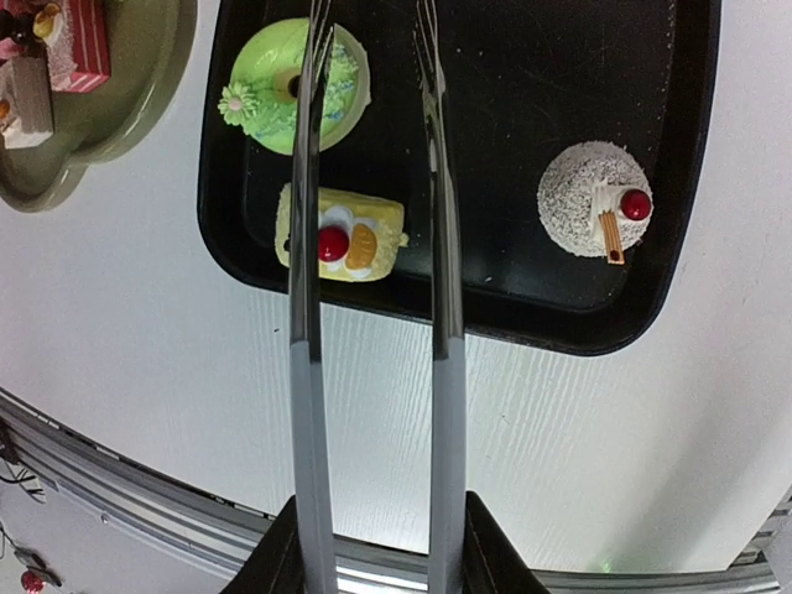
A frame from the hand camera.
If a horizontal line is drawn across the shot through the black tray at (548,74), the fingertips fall below it.
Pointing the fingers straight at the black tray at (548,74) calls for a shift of 79 millimetres right and 106 millimetres up.
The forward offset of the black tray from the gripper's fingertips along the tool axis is 142 millimetres.
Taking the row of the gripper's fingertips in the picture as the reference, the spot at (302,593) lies below it.
